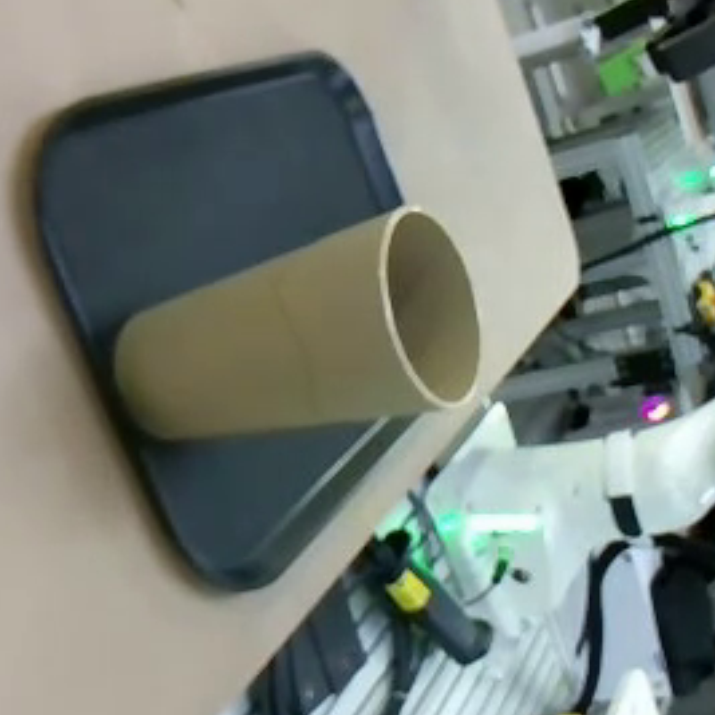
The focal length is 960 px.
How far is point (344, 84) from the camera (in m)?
0.626
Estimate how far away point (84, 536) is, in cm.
39.9
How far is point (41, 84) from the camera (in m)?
0.396
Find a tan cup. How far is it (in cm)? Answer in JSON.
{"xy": [352, 328], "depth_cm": 35.8}
